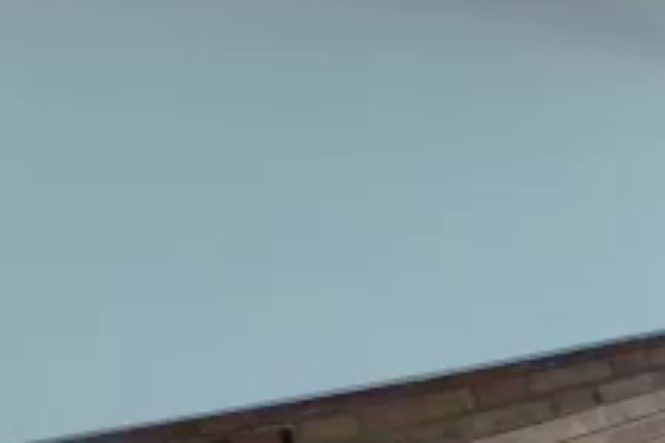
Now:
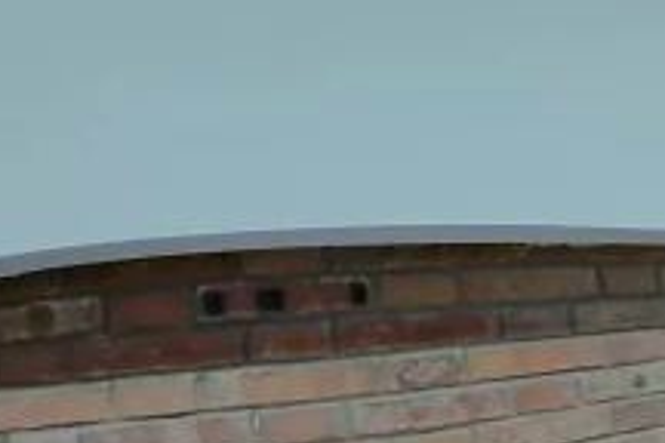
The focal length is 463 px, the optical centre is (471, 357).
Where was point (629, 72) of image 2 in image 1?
[470, 237]
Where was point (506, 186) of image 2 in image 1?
[376, 353]
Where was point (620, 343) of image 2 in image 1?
[499, 442]
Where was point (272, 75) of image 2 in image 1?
[201, 296]
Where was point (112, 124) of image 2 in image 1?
[93, 343]
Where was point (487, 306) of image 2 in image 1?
[385, 432]
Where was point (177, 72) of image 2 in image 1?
[133, 300]
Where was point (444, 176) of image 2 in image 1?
[330, 354]
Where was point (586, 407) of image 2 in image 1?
out of view
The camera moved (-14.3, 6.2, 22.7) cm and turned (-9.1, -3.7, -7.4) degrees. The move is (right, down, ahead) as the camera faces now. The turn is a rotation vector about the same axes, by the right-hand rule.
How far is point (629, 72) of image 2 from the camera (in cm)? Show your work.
Match in image 1: (470, 237)
Lens distortion: too large to triangulate
Estimated depth ~ 61.4 cm
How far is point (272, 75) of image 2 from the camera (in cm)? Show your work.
Match in image 1: (201, 296)
Lens distortion: too large to triangulate
Estimated depth ~ 46.0 cm
